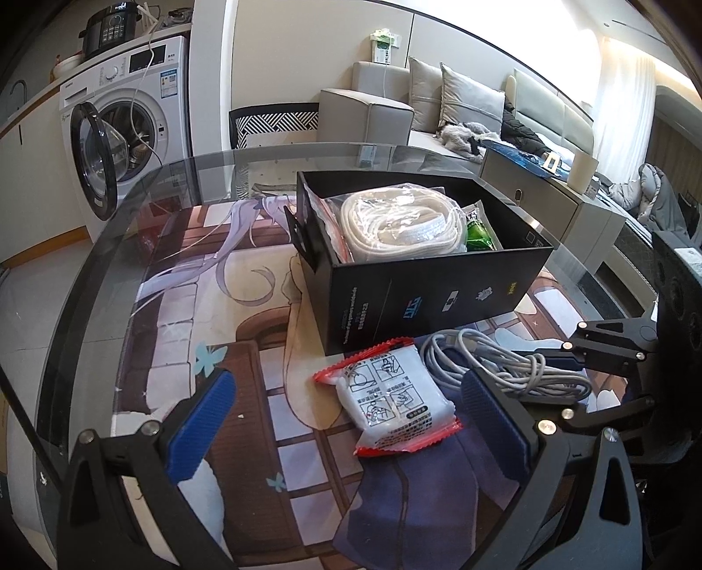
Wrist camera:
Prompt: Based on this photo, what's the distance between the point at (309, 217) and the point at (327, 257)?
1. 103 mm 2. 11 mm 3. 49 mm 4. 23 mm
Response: 3. 49 mm

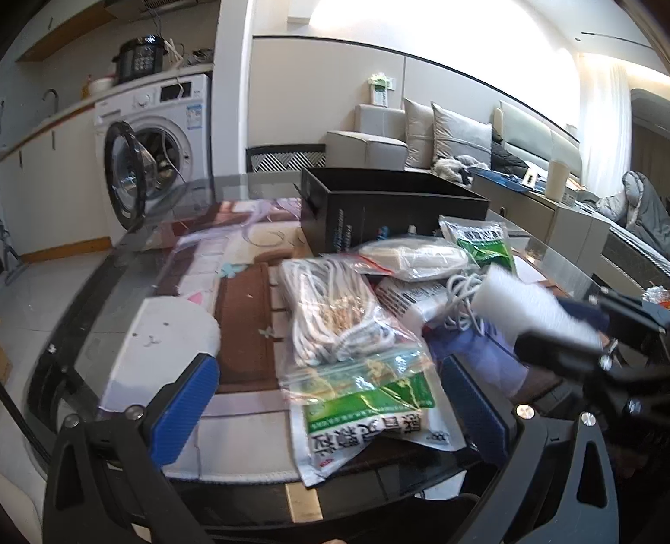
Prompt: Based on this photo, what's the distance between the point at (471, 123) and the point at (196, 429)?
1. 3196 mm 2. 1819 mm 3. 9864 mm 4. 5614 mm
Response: 2. 1819 mm

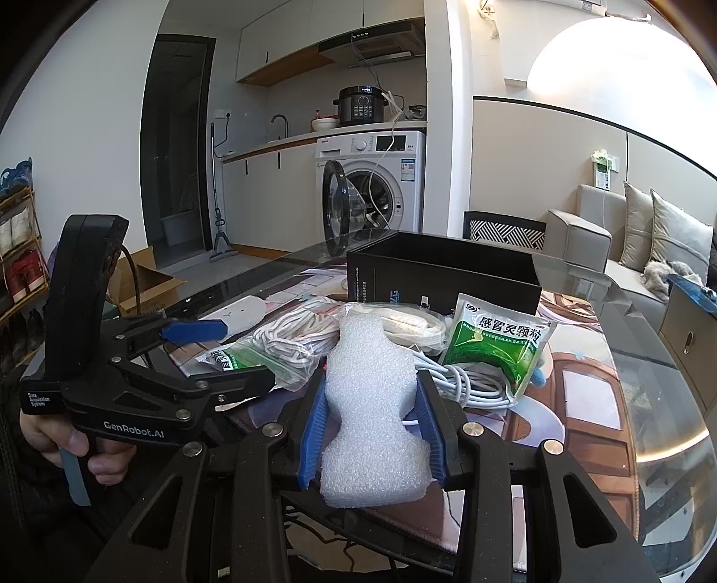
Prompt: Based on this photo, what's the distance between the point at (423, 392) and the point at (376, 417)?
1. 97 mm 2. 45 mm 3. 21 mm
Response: 3. 21 mm

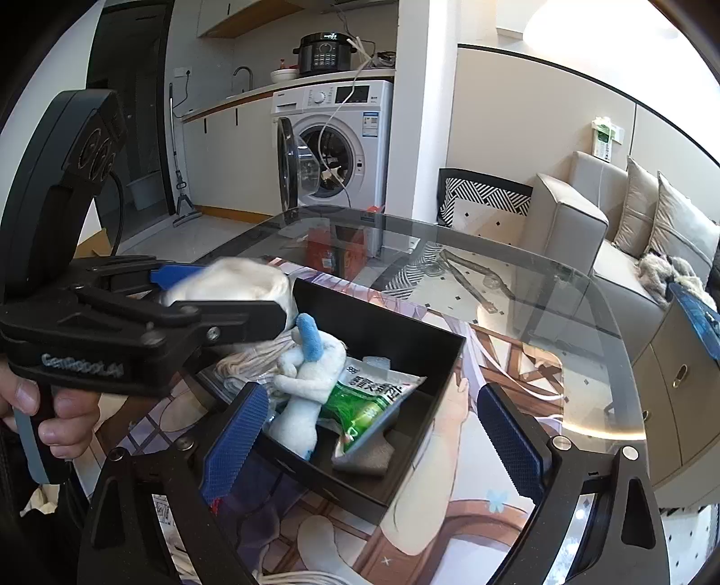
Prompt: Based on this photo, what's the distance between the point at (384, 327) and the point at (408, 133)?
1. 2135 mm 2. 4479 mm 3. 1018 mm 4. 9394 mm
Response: 3. 1018 mm

